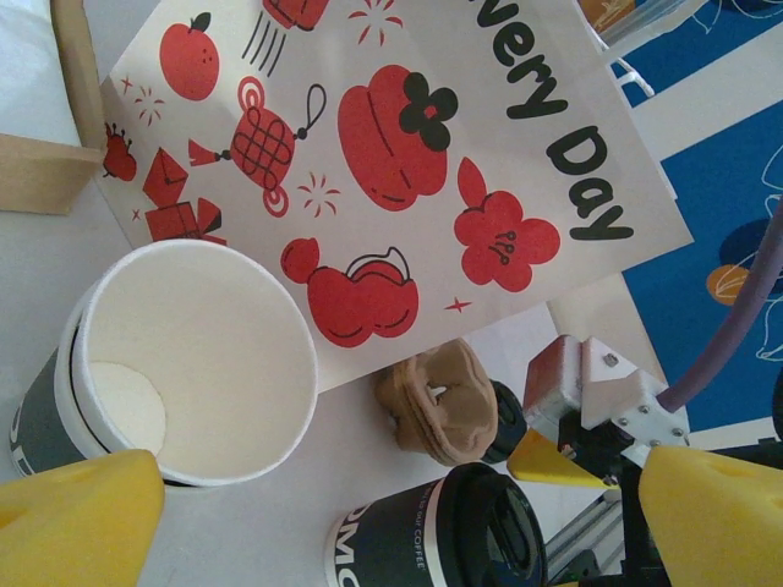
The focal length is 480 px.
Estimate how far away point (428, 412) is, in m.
0.358
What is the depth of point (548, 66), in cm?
15.9
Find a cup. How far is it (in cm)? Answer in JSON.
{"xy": [184, 361], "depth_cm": 23.0}
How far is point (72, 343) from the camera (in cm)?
14.1
